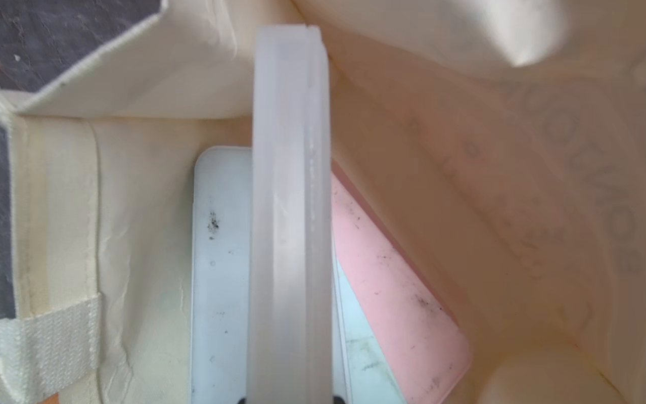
does point <422, 355> sit closer to the lens than point <104, 296> does
no
Say how far point <52, 280> is from point <228, 244>.
About 9.2 cm.
Point <148, 381> — depth?
About 16.6 cm from the camera.
Estimate the distance from the camera to point <52, 280>.
That's 11.8 cm.
